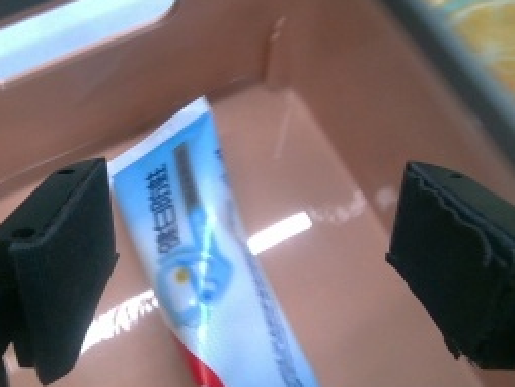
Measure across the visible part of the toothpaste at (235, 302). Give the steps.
True size: about 3.9 cm
Endpoints: (171, 329), (271, 288)
Apparent size = sqrt((271 - 171)^2 + (329 - 288)^2) = 108 px
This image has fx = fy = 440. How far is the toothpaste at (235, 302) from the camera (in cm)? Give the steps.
Distance = focal length * true size / apparent size = 440 * 3.9 / 108 = 15.9 cm
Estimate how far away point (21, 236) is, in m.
0.079
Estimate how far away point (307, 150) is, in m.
0.209
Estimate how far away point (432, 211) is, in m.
0.093
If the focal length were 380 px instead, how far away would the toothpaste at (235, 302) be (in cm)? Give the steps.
Distance = focal length * true size / apparent size = 380 * 3.9 / 108 = 13.7 cm
